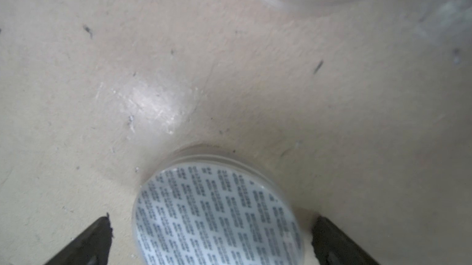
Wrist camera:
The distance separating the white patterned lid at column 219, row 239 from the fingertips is 0.003m.
